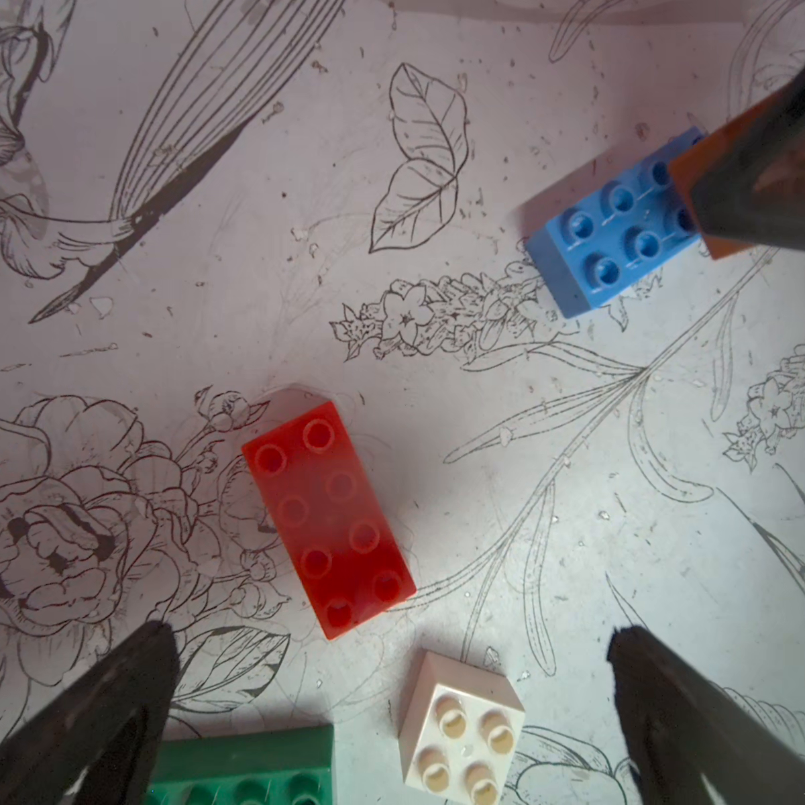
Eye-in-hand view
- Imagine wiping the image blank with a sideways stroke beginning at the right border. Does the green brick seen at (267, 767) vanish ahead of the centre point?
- No
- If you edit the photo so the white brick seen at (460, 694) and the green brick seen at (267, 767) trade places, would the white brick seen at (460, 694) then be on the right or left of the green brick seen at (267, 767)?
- Left
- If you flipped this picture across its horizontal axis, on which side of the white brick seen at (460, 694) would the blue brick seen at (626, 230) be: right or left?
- Right
